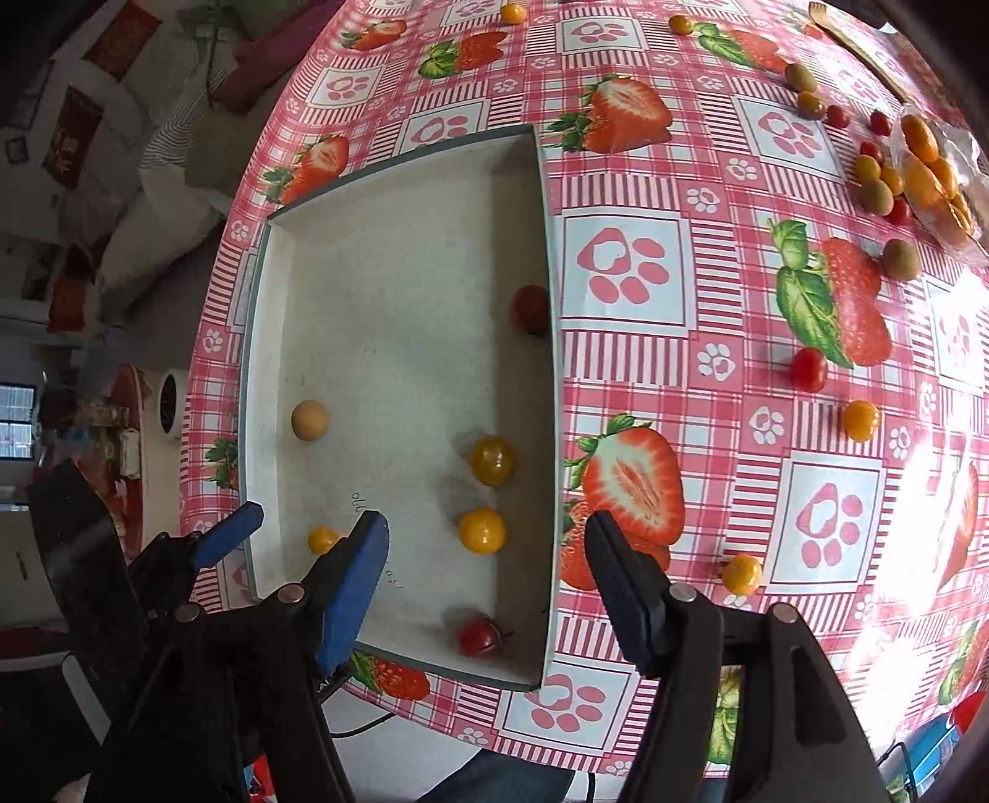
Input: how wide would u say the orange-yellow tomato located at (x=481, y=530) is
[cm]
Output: 2.3 cm
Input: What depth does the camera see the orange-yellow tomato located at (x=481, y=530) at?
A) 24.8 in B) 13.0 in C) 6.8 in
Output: C
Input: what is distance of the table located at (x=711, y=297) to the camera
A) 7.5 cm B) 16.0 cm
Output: B
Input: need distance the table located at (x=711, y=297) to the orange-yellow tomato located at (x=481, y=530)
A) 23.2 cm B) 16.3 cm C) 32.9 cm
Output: B
